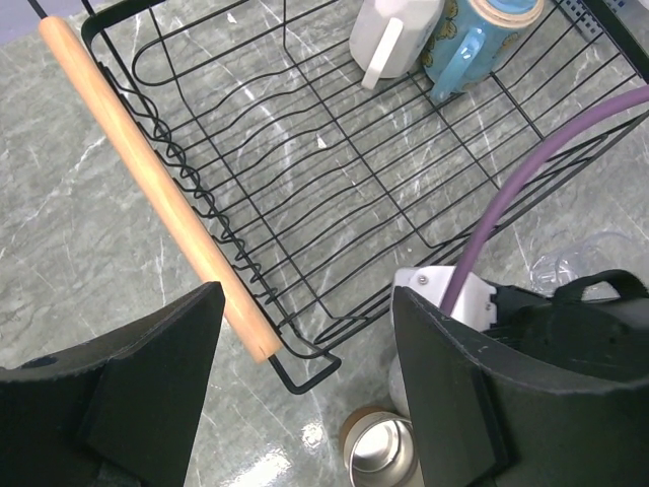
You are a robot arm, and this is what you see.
What direction, left or right, puts the gripper in line with the blue handle? -> Right
how much do we shift the wrist sideways to center the fingers on the dish rack near x=328, y=185
Report lengths in centimeters. -> Right by 0.8 centimeters
Forward gap along the gripper's pointing direction between gripper tips and the dish rack near x=328, y=185? Report lengths in centimeters. -> About 26.5 centimeters
how far do I still have to push forward to be even with the blue handle
Report lengths in centimeters. -> About 31.5 centimeters
